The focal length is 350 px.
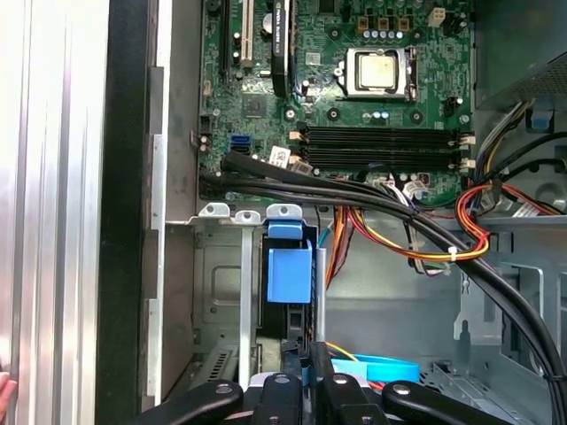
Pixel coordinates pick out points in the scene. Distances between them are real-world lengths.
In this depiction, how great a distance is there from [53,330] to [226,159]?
9.31 inches

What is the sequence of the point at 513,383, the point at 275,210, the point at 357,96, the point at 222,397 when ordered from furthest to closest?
the point at 357,96 > the point at 513,383 > the point at 275,210 > the point at 222,397

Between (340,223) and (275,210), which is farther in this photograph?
(340,223)

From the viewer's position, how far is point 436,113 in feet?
1.051

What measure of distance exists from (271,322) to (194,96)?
0.216m

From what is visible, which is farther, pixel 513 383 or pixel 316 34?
pixel 316 34

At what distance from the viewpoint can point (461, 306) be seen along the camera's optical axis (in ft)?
0.891

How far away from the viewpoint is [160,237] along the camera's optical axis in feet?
0.535

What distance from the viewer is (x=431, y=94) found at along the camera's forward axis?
321 mm

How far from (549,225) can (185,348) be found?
0.280 meters

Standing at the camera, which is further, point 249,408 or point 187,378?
point 187,378

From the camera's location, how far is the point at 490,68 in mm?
307

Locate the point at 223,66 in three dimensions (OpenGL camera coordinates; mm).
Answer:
(-54, 134, -312)

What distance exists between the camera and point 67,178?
0.327 meters

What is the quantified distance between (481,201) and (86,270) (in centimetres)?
37.1

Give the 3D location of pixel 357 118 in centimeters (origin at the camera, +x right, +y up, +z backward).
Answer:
(6.7, 9.0, -31.9)

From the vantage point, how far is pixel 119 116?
0.157 meters

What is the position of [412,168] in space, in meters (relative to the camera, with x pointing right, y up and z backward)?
(0.115, 0.042, -0.311)

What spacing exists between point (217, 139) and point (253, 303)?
18.5cm

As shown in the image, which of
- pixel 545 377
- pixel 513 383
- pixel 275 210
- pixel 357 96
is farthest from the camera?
pixel 357 96

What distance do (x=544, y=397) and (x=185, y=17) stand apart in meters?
0.377

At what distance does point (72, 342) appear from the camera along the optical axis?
0.324 meters

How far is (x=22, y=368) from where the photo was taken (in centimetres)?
32.5
